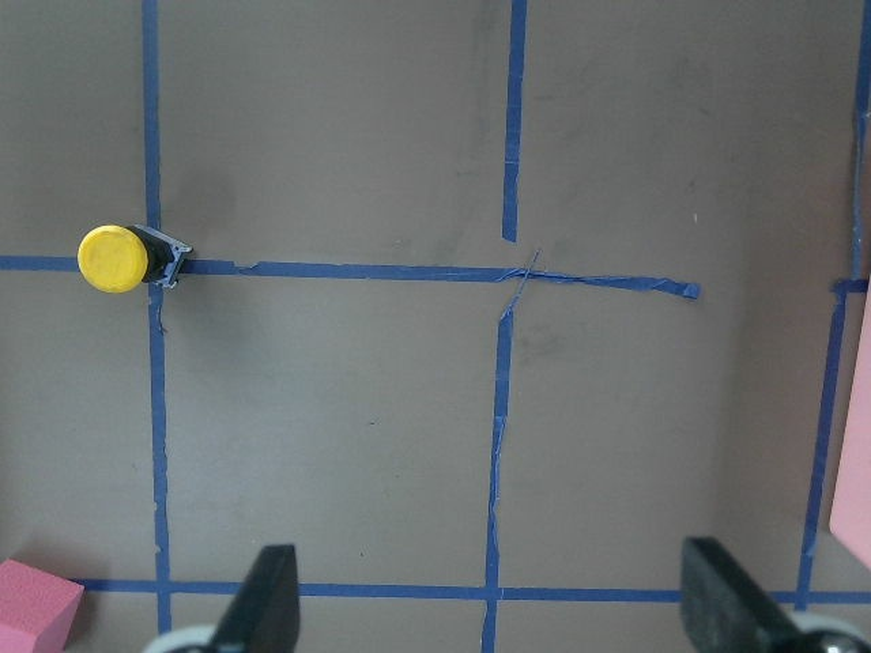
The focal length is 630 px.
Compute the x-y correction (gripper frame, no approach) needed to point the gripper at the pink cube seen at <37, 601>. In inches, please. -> It's 11.5 inches left and 6.3 inches down in the gripper's frame.
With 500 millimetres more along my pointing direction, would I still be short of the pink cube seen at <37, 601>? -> No
